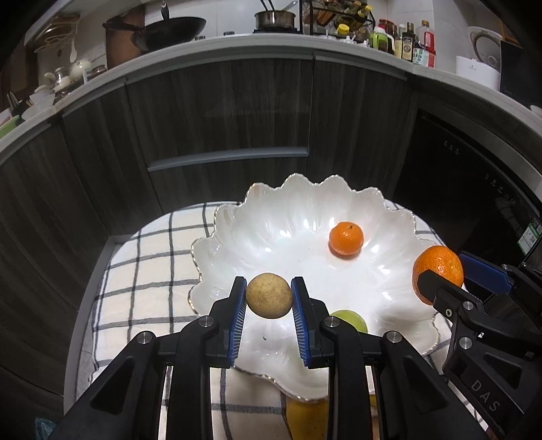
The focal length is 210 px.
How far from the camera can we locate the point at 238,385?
0.546ft

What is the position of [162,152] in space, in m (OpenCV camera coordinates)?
(-0.372, -0.274, 0.626)

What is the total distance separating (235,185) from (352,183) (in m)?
0.467

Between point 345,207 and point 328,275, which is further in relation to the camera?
point 345,207

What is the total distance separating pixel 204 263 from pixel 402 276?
24.4 centimetres

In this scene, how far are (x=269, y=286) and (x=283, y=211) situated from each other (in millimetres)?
203

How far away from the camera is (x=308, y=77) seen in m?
0.498

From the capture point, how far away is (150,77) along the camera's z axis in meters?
0.430

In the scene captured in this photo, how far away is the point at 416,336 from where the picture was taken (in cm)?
14.8

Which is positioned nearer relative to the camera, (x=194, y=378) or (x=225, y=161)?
(x=194, y=378)

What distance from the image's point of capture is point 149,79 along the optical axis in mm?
436

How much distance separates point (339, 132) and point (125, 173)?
81.2 cm

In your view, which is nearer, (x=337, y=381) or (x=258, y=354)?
(x=337, y=381)

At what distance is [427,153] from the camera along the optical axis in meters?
0.528

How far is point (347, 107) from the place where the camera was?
1.860 feet

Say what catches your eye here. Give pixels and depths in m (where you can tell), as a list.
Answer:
- checked cloth (142, 270): 0.266 m
- green fruit (352, 320)
- white scalloped bowl (298, 206): 0.306 m
- small tan round fruit (268, 295): 0.105 m
- smaller mandarin (346, 237): 0.256 m

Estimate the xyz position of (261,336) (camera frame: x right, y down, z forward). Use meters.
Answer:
(-0.007, 0.110, 0.196)

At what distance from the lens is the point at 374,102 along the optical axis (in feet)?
1.793
